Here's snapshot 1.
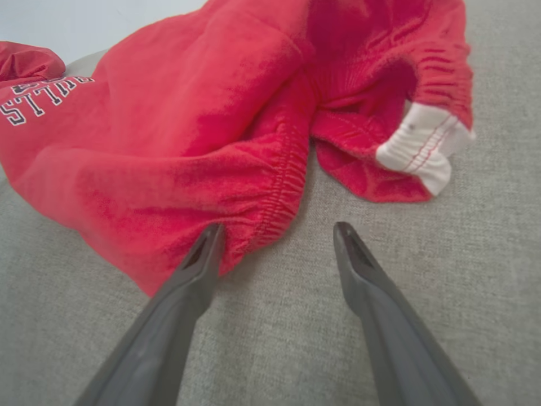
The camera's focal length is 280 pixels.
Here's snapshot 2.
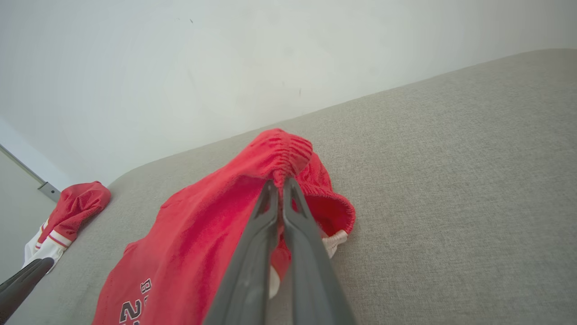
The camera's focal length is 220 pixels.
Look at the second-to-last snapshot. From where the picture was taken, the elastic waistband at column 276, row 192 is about 0.12 meters away.
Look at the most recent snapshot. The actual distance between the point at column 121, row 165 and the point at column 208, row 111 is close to 0.49 meters.
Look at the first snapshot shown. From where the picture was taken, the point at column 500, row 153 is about 0.12 meters away.
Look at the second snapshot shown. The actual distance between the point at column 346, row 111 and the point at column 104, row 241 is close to 0.44 meters.
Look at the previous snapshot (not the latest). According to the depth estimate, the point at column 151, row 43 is 0.17 meters from the camera.
